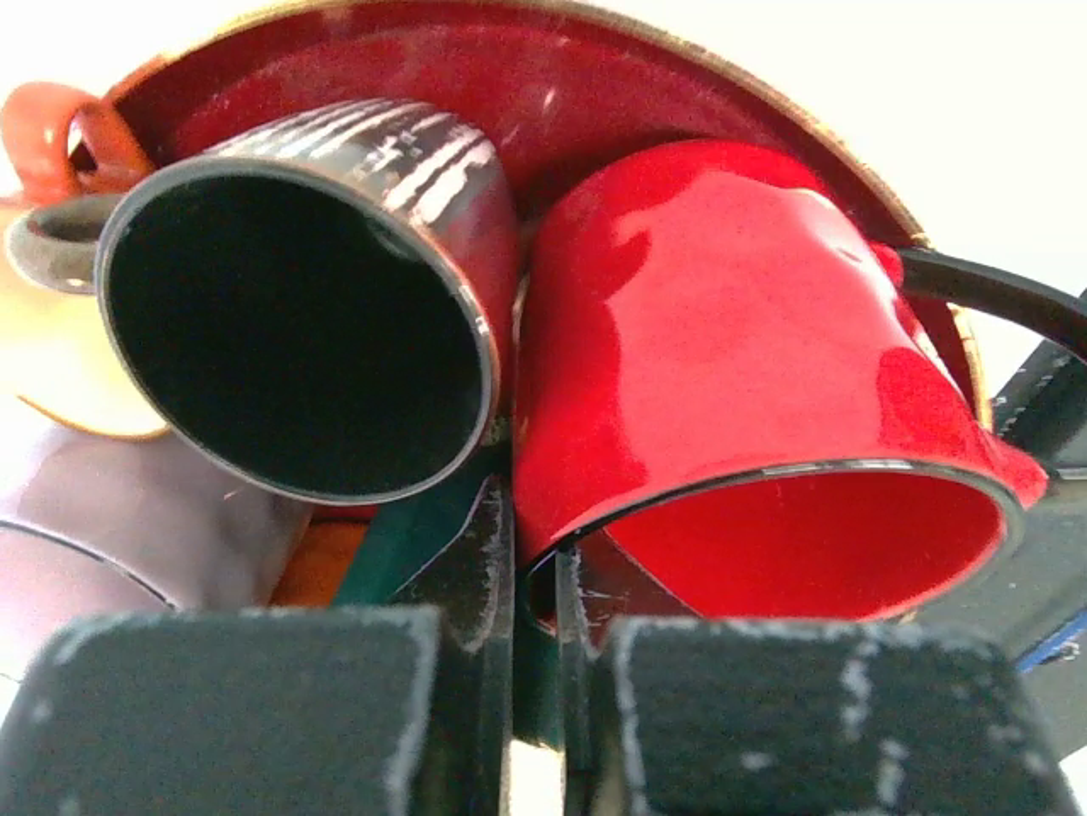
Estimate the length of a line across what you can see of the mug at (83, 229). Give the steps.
Actual span ~ 8.2 cm
Endpoints: (83, 92), (83, 429)
Span in pixels = 429 - 92 = 337 px
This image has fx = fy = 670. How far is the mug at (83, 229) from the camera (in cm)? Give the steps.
Distance = focal length * actual span / span in pixels = 670 * 8.2 / 337 = 16.3 cm
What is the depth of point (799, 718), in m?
0.031
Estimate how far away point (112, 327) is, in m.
0.109
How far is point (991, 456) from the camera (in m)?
0.102
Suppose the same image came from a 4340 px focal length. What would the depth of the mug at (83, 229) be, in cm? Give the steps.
Distance = focal length * actual span / span in pixels = 4340 * 8.2 / 337 = 105.6 cm
